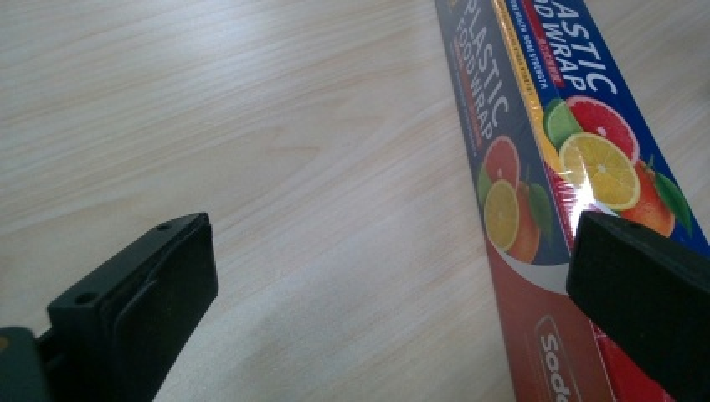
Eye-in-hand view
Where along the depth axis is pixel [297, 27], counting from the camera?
~22.4 cm.
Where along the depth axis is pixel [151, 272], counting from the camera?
~6.7 cm.
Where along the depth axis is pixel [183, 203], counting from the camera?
~16.2 cm.
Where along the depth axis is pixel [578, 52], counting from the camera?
~15.6 cm.
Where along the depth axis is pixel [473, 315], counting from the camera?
~15.5 cm.
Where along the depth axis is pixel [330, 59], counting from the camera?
~21.5 cm.
